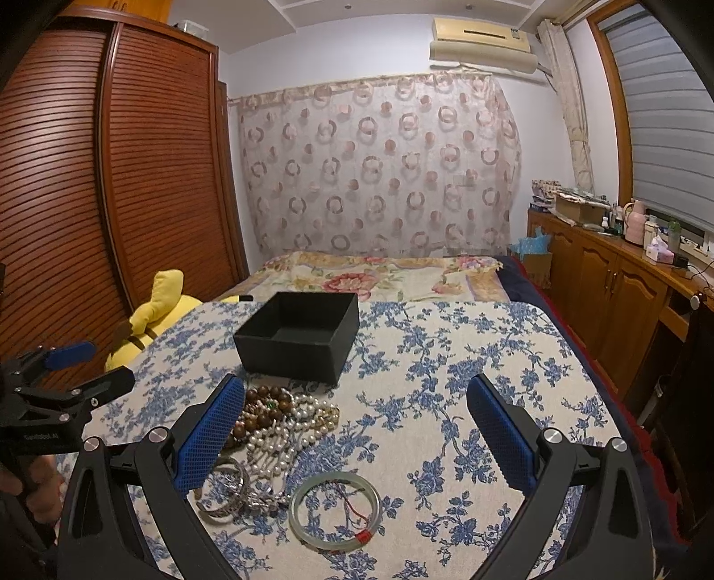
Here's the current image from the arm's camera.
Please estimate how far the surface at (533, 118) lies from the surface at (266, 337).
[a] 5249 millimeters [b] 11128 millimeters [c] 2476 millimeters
c
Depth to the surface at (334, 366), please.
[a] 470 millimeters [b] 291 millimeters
b
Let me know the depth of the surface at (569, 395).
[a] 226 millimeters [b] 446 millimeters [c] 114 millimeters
a
